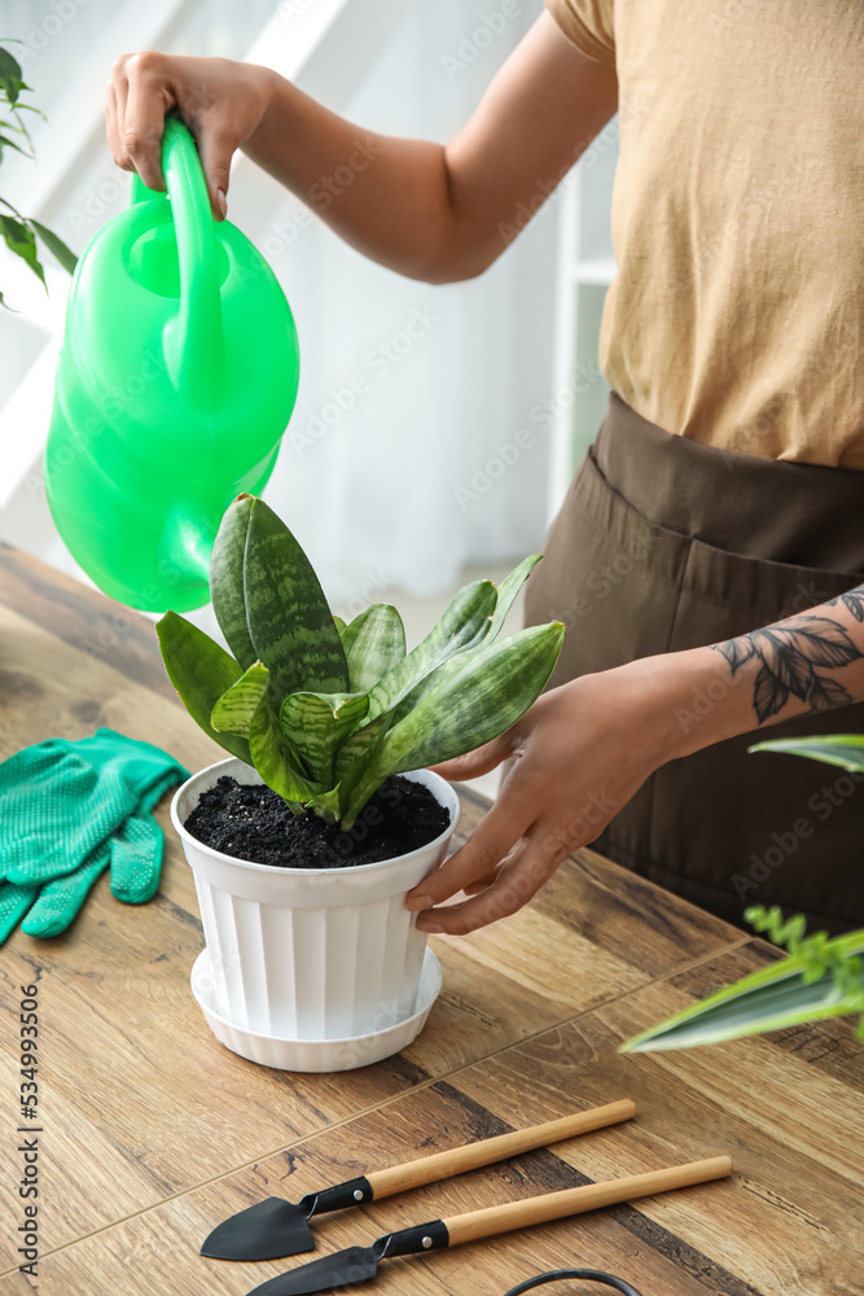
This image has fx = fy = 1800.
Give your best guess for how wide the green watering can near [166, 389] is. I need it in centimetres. 13.0 centimetres.
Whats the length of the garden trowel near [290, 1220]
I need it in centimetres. 21.9 centimetres.
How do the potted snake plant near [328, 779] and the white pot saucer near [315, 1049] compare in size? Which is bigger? The potted snake plant.
